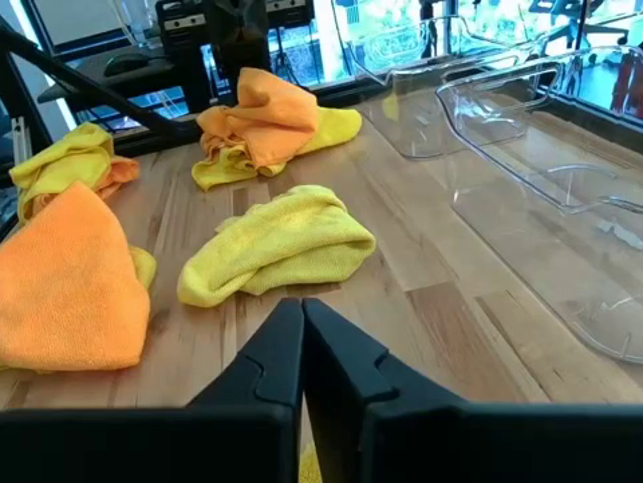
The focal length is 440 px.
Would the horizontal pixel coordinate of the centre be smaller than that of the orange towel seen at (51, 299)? no
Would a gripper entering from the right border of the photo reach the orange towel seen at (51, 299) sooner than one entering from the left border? no
